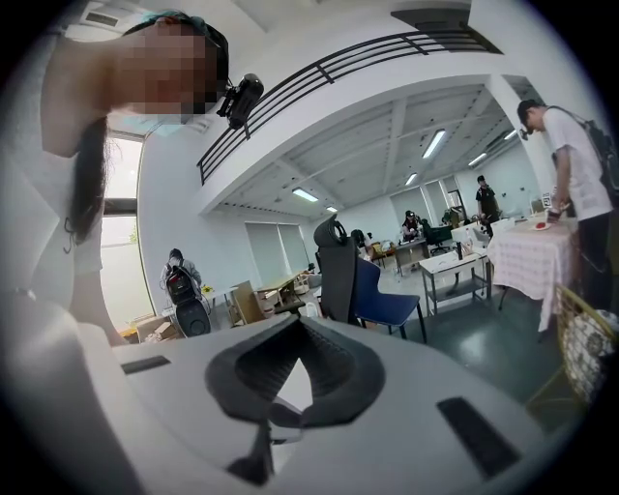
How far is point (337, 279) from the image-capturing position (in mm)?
758

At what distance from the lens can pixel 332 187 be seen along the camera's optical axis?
3769 millimetres

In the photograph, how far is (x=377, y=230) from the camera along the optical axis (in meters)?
4.32

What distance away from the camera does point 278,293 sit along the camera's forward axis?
3.04 meters

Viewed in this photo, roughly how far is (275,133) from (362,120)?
4.166 feet

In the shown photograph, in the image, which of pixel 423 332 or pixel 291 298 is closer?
pixel 423 332

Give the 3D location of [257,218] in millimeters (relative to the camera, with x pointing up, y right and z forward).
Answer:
(764, -1283, 3759)

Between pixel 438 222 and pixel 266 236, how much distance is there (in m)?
5.66

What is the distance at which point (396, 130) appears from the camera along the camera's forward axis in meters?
1.77

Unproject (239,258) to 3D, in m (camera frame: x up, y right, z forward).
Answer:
(-0.264, -1.456, 3.040)

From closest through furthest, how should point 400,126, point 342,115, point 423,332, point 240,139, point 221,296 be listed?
point 423,332
point 342,115
point 400,126
point 240,139
point 221,296

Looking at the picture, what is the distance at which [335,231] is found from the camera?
0.69m

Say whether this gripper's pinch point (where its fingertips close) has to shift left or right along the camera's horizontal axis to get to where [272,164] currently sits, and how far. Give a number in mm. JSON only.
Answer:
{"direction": "left", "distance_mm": 551}

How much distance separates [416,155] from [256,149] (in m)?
3.72

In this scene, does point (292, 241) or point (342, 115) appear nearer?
point (342, 115)

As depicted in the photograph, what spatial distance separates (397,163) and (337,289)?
158.98 inches

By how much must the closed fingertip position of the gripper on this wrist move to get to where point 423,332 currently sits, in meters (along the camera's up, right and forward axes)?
(-0.603, 0.904, 0.741)

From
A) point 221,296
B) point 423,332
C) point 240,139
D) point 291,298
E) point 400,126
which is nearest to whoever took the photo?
point 423,332

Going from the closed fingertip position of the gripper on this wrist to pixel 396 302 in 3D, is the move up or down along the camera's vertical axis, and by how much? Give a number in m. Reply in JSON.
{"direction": "down", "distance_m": 0.364}

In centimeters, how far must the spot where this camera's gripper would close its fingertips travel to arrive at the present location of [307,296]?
355.1

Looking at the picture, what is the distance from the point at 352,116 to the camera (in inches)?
61.38

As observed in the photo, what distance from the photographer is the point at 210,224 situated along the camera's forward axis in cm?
261.4

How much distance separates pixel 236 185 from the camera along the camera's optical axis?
6.798ft

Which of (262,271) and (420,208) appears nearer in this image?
(262,271)

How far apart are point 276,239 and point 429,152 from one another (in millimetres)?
4416

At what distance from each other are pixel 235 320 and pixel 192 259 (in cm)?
132.6

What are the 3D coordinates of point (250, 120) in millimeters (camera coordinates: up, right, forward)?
(2064, -895, 1865)
